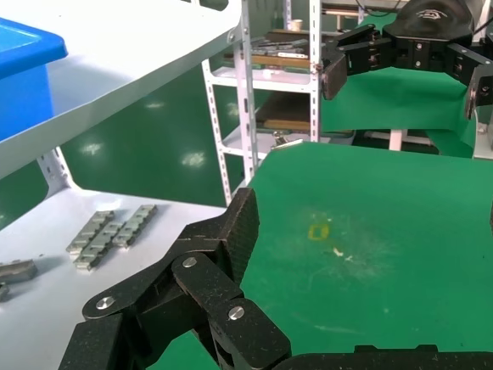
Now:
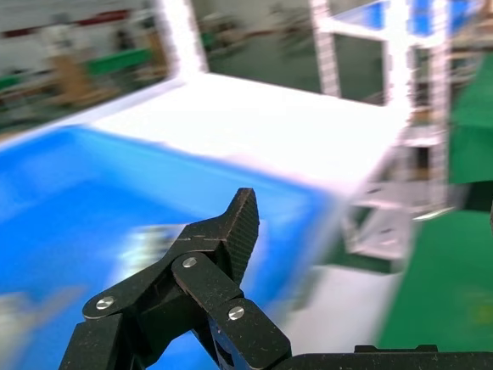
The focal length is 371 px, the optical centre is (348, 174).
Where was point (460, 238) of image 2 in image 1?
[304, 163]
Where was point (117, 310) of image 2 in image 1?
on the gripper
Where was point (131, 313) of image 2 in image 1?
on the gripper
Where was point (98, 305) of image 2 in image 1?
on the gripper
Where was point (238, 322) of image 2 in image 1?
on the gripper
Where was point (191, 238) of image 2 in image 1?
on the gripper
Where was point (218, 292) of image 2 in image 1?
on the gripper
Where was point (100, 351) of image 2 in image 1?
on the gripper
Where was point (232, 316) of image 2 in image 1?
on the gripper
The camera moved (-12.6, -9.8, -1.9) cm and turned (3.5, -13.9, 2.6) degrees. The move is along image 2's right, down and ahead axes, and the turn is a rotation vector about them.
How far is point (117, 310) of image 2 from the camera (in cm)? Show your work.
In image 1: it moves with the camera, so can't triangulate
Depth by eye: about 8.9 cm
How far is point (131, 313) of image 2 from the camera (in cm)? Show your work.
In image 1: it moves with the camera, so can't triangulate
Depth by eye: about 9.1 cm
